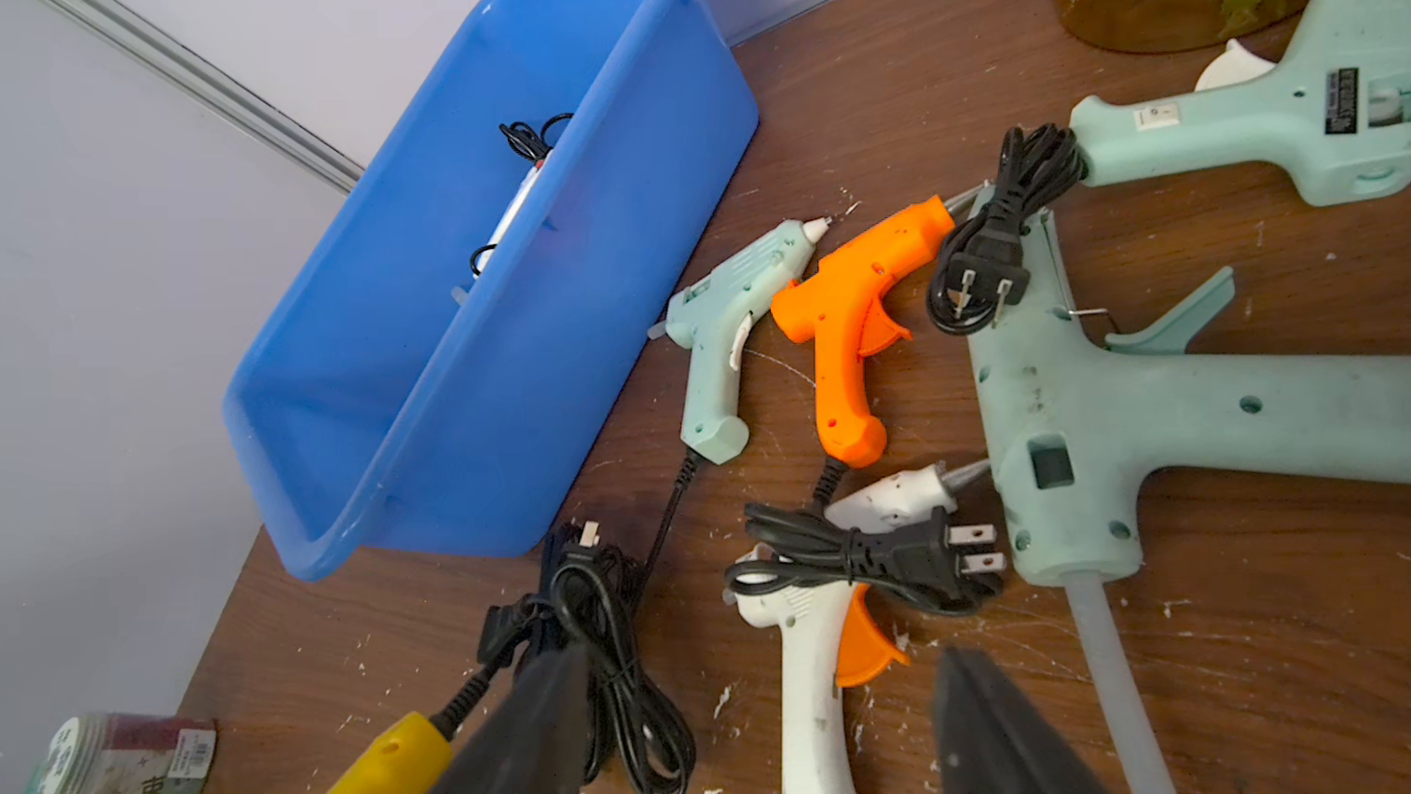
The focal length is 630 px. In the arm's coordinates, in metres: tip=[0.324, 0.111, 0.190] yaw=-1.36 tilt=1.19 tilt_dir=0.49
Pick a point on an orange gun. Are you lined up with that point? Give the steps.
Orange gun: pixel (827, 308)
Going straight down, the gripper lands at: (1047, 776)
Offset right in the image ≈ -0.047 m
Offset up in the image ≈ 0.184 m
Image right, in the arm's axes = (cos(yaw), sin(yaw)) = (cos(-1.36), sin(-1.36)) = (0.209, -0.978)
Image up, in the arm's axes = (-sin(yaw), cos(yaw)) = (0.978, 0.209)
Move = offset right · image right + offset up · image up = -0.047 · (0.209, -0.978) + 0.184 · (0.978, 0.209) = (0.170, 0.084) m
Goal = tip + move = (0.324, 0.111) + (0.170, 0.084) = (0.494, 0.195) m
Length of the move = √(0.170² + 0.084²) = 0.190 m
Lined up (within 0.02 m)? 0.190 ≥ 0.02, so no
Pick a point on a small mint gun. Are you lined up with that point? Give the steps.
Small mint gun: pixel (715, 312)
Going straight down, the gripper lands at: (1047, 776)
Offset right in the image ≈ -0.117 m
Offset up in the image ≈ 0.212 m
Image right, in the arm's axes = (cos(yaw), sin(yaw)) = (cos(-1.36), sin(-1.36)) = (0.209, -0.978)
Image up, in the arm's axes = (-sin(yaw), cos(yaw)) = (0.978, 0.209)
Move = offset right · image right + offset up · image up = -0.117 · (0.209, -0.978) + 0.212 · (0.978, 0.209) = (0.183, 0.159) m
Goal = tip + move = (0.324, 0.111) + (0.183, 0.159) = (0.507, 0.270) m
Length of the move = √(0.183² + 0.159²) = 0.242 m
Lined up (within 0.02 m)? 0.242 ≥ 0.02, so no
